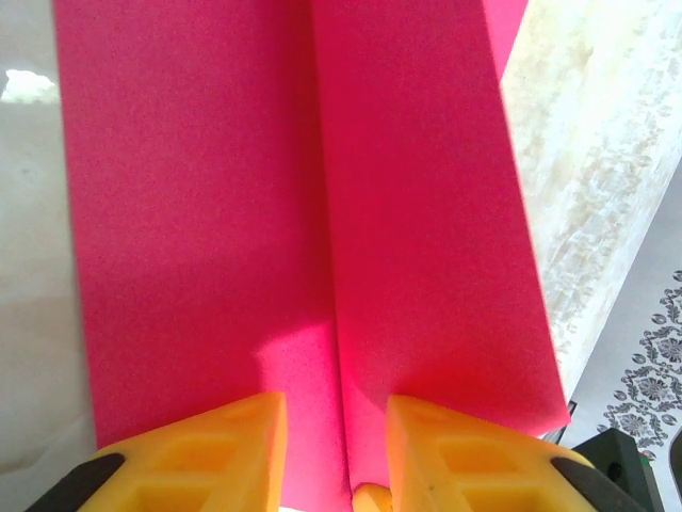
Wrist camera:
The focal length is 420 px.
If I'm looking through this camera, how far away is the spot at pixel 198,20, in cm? 6.1 cm
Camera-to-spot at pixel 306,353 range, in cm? 9.7 cm
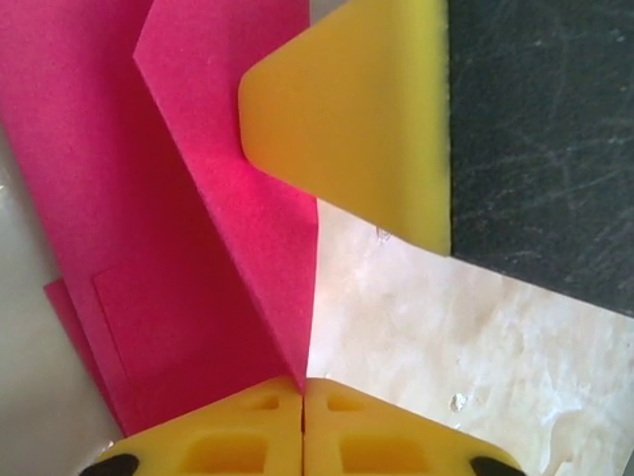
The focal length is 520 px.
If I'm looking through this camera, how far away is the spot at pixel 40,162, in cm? 8.4 cm
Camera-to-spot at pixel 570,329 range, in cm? 25.0 cm
